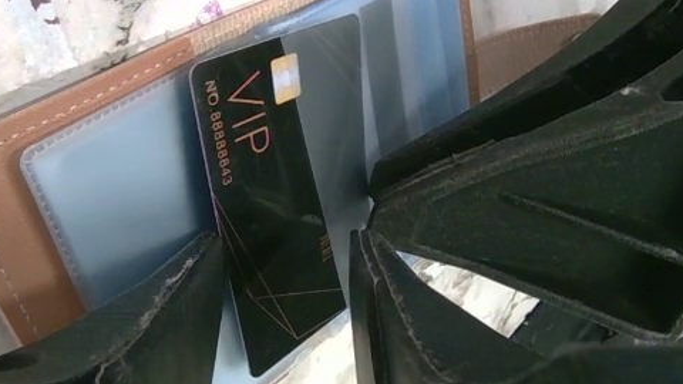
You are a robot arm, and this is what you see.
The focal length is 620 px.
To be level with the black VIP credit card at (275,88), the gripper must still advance 1.1in.
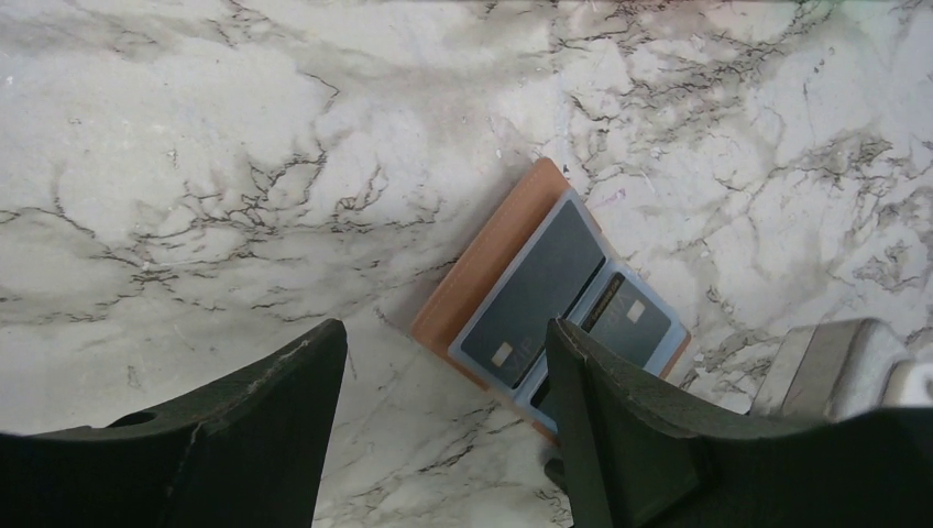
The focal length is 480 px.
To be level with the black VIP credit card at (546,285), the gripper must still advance 2.5in.
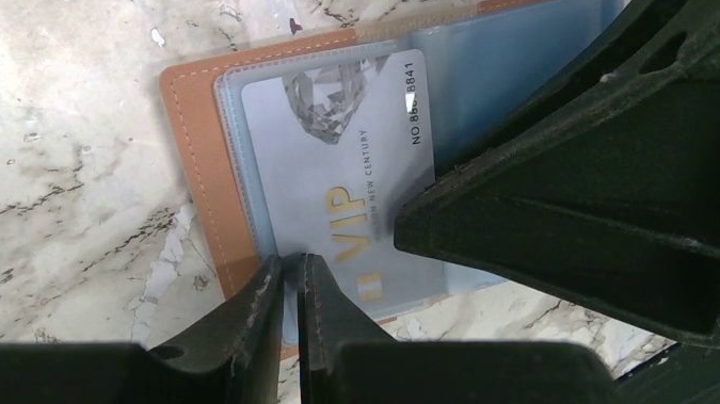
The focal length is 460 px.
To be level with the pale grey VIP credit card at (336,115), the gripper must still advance 1.1in.
